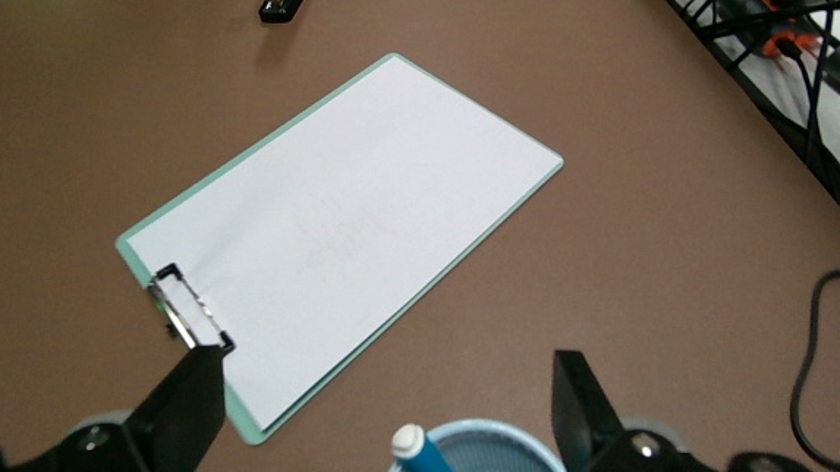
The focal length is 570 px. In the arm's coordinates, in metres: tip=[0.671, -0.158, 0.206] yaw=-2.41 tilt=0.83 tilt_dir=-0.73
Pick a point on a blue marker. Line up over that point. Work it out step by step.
Blue marker: pixel (418, 455)
Where the gripper would land: (432, 445)
Error right in the image ≈ -0.005 m
Error up in the image ≈ -0.005 m
Image right, in the arm's axes = (cos(yaw), sin(yaw)) = (cos(-2.41), sin(-2.41)) = (-0.744, -0.668)
Image up, in the arm's axes = (-sin(yaw), cos(yaw)) = (0.668, -0.744)
Move = error right × image right + error up × image up = -0.005 × (-0.744, -0.668) + (-0.005) × (0.668, -0.744) = (0.000, 0.007) m
Target = tip + move = (0.671, -0.158) + (0.000, 0.007) = (0.671, -0.151) m
Length of the move = √(0.000² + 0.007²) = 0.007 m
Lined up to begin with (within 0.02 m)? 0.007 < 0.02, so yes
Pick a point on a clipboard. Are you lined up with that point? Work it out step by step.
Clipboard: pixel (298, 249)
Where the gripper would land: (432, 445)
Error right in the image ≈ -0.115 m
Error up in the image ≈ 0.169 m
Image right, in the arm's axes = (cos(yaw), sin(yaw)) = (cos(-2.41), sin(-2.41)) = (-0.744, -0.668)
Image up, in the arm's axes = (-sin(yaw), cos(yaw)) = (0.668, -0.744)
Move = error right × image right + error up × image up = -0.115 × (-0.744, -0.668) + 0.169 × (0.668, -0.744) = (0.198, -0.049) m
Target = tip + move = (0.671, -0.158) + (0.198, -0.049) = (0.869, -0.207) m
Length of the move = √(0.198² + (-0.049)²) = 0.204 m
Lined up (within 0.02 m)? 0.204 ≥ 0.02, so no
